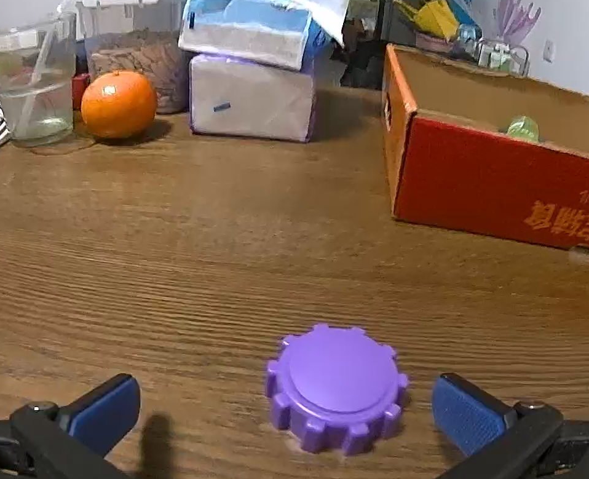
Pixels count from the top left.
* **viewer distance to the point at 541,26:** 1607 mm
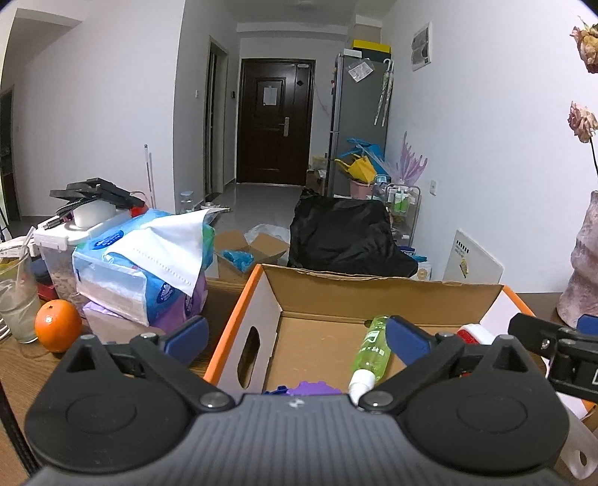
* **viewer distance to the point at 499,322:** 290 mm
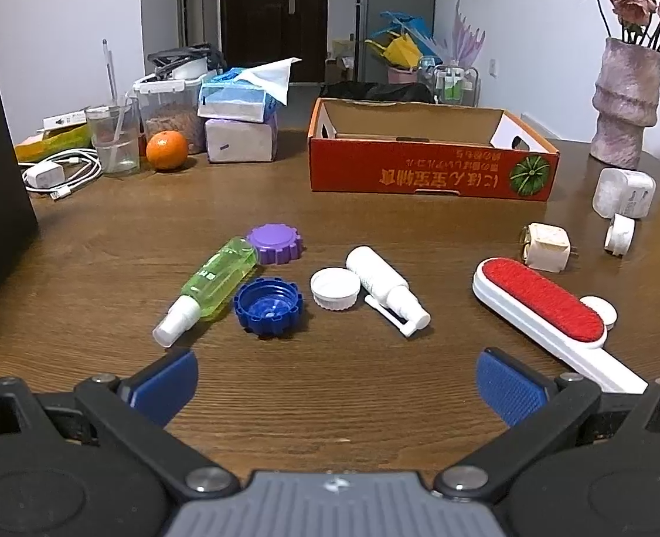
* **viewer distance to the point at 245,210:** 514 mm
